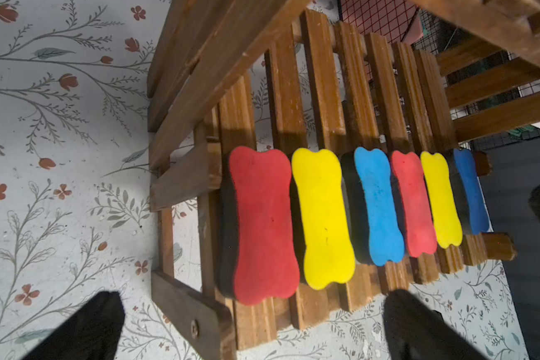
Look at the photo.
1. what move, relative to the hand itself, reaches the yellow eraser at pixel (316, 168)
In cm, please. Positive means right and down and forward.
[4.0, -0.4, 7.7]
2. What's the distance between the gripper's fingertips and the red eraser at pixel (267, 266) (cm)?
3.6
